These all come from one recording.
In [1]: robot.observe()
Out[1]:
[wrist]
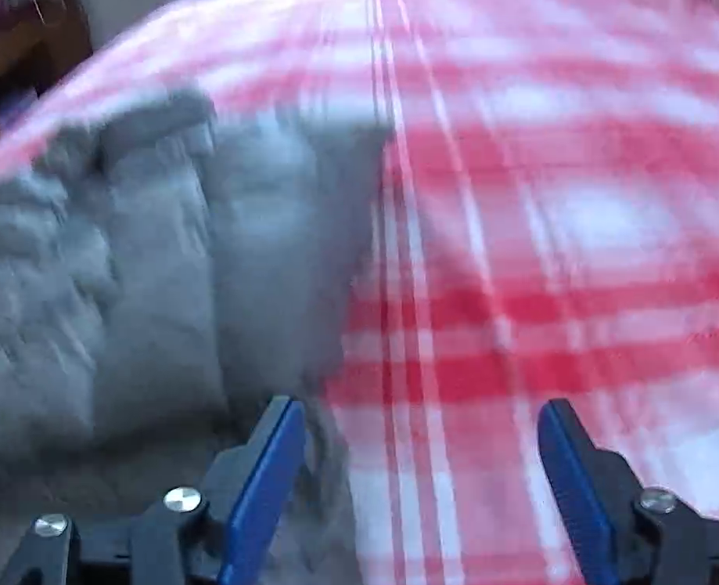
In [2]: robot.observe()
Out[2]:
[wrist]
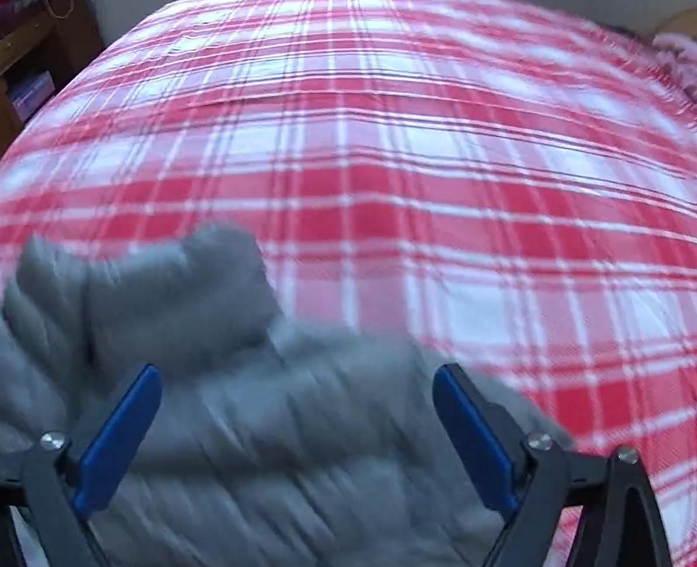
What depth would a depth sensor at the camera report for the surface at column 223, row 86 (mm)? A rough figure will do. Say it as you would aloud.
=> Three hundred sixty-one millimetres
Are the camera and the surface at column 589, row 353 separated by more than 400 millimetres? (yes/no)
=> No
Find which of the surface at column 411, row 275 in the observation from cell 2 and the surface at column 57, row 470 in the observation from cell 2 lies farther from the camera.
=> The surface at column 411, row 275 in the observation from cell 2
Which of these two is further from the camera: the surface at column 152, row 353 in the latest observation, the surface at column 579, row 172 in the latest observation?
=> The surface at column 579, row 172 in the latest observation
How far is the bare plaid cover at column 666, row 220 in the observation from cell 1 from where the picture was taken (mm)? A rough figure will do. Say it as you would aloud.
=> Two hundred fifty millimetres
